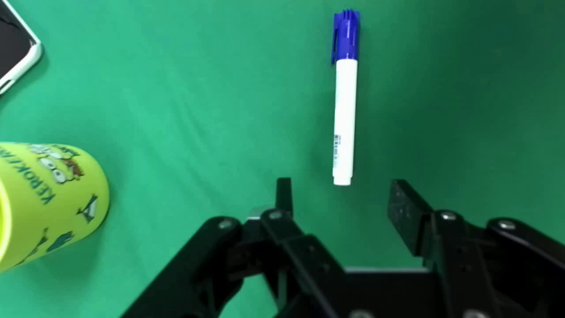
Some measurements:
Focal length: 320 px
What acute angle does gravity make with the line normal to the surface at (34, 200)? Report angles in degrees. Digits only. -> 87
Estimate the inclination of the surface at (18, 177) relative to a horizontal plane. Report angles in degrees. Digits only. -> 90
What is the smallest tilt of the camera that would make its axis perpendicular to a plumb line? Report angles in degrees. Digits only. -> 85
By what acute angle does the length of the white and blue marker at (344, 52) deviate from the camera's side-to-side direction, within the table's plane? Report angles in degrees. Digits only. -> 88
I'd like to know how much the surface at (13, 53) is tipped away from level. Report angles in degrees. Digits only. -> 3
